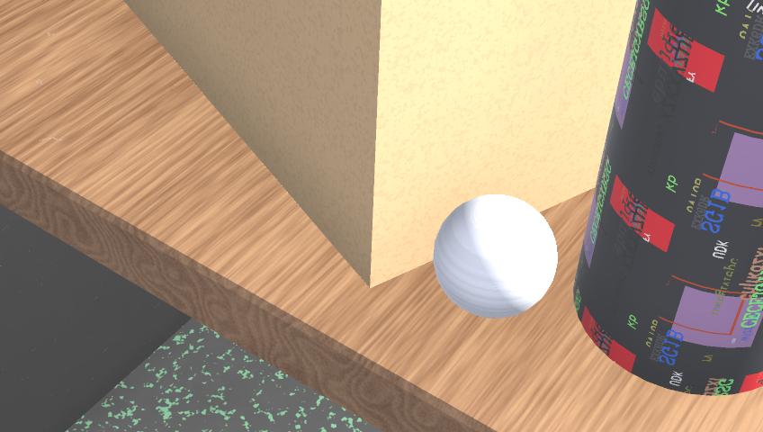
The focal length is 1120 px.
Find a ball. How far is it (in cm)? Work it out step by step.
Position in the image: (495, 256)
Opposite edges: (495, 194), (495, 318)
Size in pixels = 318 − 194 = 124 px
Actual size ≈ 3.7 cm
Depth = focal length × actual size ÷ size in pixels = 1120 × 3.7 ÷ 124 = 33.4 cm
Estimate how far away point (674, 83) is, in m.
0.265
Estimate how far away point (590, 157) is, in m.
0.382
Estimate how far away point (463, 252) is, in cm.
32.6
